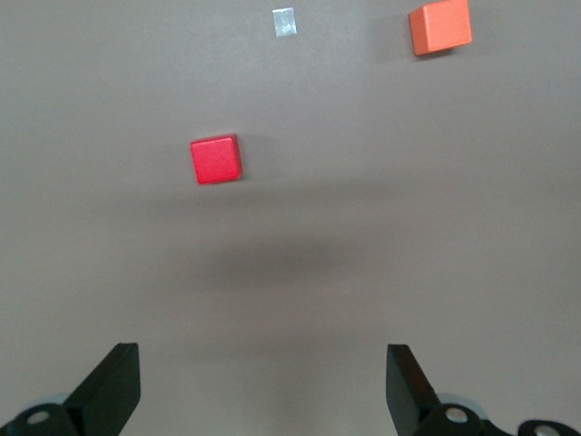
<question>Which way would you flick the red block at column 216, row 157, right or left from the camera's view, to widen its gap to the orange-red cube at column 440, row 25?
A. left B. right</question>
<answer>A</answer>
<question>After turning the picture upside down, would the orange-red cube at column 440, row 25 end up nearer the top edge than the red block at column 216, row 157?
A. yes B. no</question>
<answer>B</answer>
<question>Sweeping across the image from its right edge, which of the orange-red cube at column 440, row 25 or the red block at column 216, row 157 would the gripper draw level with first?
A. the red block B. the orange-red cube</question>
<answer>B</answer>
